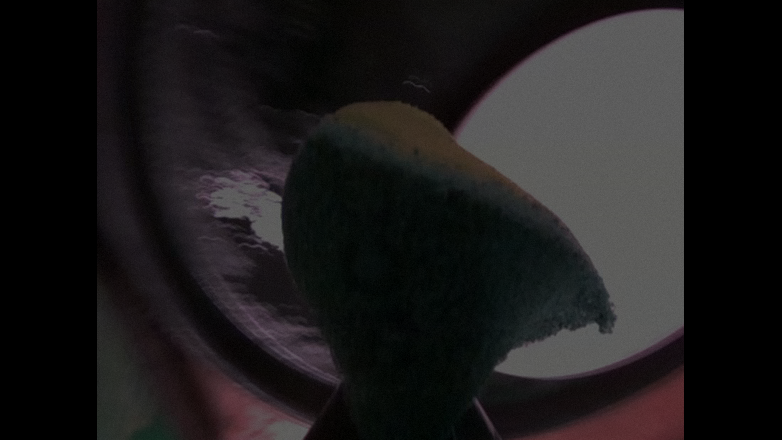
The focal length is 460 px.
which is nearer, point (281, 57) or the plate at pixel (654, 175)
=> Point (281, 57)
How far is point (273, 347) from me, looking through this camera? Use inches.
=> 9.2 inches
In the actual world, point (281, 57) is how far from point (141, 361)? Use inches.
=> 6.2 inches
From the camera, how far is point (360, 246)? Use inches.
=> 2.7 inches
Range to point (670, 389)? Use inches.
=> 13.1 inches
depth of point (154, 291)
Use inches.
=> 8.0 inches
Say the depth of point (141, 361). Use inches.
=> 8.7 inches
